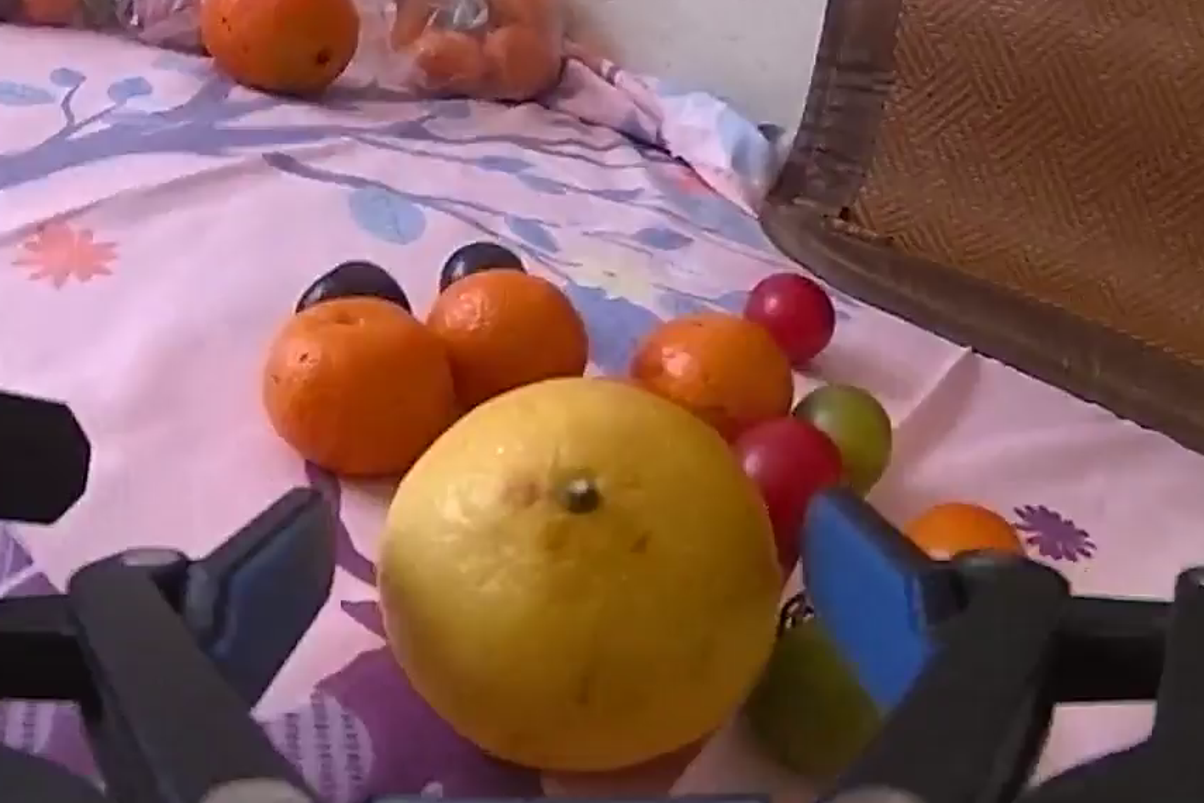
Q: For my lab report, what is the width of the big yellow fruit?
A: ~53 millimeters
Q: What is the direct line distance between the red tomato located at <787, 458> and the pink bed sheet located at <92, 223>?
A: ~212 millimeters
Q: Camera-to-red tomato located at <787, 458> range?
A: ~218 millimeters
